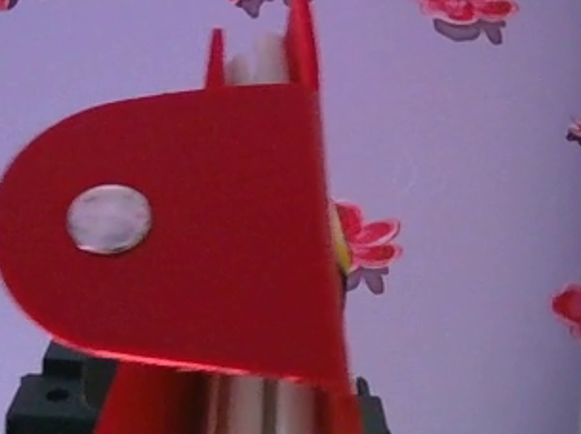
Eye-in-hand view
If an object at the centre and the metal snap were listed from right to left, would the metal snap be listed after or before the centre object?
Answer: After.
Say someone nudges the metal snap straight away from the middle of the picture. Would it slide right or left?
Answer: Left.
